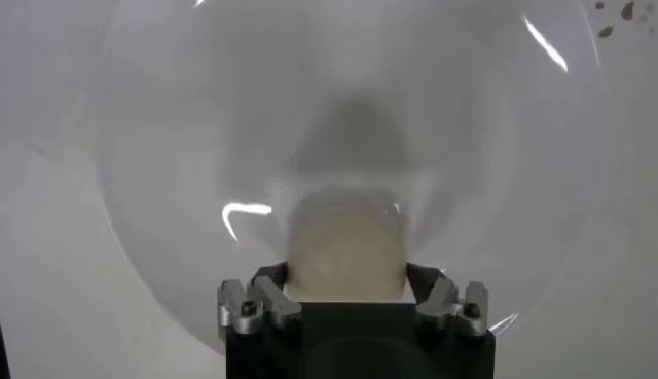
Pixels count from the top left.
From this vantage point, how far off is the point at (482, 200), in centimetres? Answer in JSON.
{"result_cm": 24.2}
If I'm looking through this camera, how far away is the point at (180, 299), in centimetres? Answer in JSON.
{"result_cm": 22.9}
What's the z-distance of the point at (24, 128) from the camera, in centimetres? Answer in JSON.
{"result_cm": 22.5}
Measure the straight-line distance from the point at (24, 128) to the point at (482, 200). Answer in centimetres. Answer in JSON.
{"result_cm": 32.0}
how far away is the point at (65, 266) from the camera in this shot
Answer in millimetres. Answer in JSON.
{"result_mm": 243}
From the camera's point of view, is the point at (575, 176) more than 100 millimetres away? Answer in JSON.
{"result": true}
